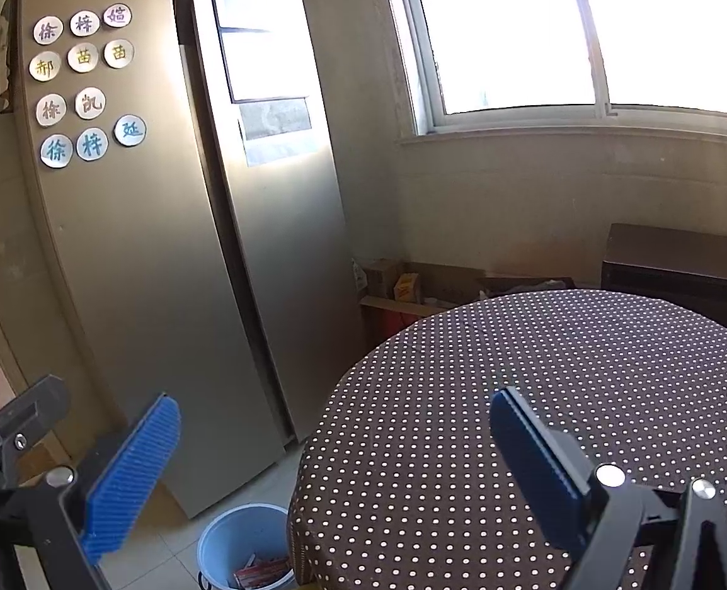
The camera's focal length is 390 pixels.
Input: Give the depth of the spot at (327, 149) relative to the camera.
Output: ~1180 mm
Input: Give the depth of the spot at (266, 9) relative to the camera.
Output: ~910 mm
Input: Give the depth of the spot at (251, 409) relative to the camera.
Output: ~1042 mm
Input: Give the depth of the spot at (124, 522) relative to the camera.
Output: ~65 mm
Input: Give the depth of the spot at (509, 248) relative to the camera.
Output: ~1360 mm
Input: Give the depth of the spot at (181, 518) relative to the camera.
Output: ~967 mm
